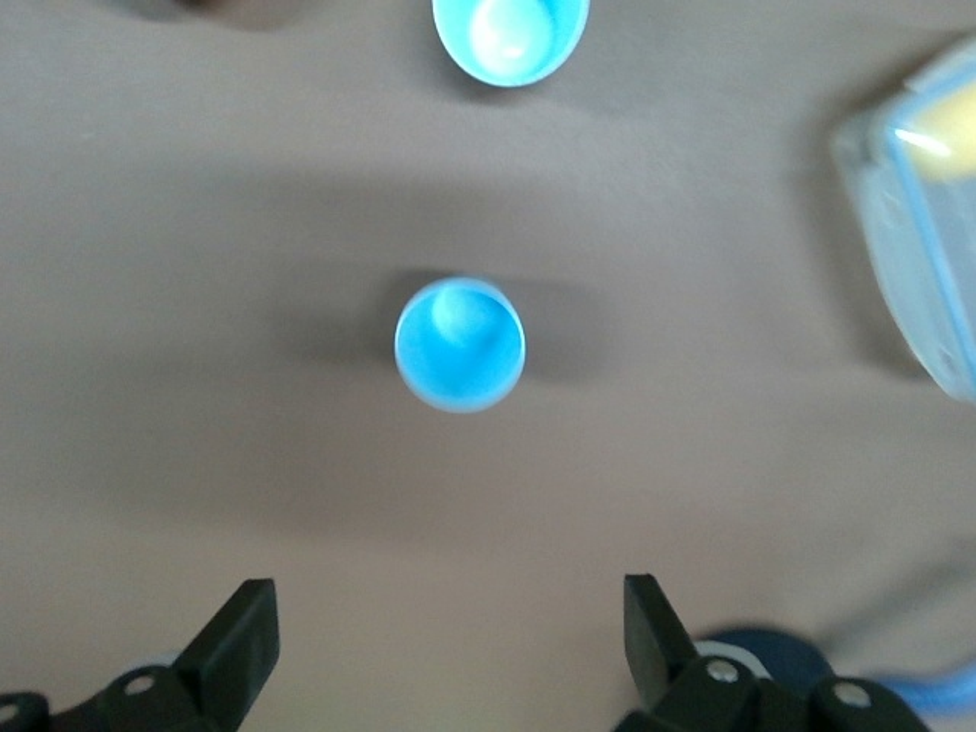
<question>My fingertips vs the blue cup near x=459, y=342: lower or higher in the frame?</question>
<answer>Lower.</answer>
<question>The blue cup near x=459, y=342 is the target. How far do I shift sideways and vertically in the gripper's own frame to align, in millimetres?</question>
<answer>Left: 9 millimetres, then up: 48 millimetres.</answer>
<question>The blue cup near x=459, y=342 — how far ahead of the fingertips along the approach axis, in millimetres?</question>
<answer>Approx. 264 millimetres.</answer>
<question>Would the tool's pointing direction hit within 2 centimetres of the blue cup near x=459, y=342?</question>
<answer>Nope.</answer>
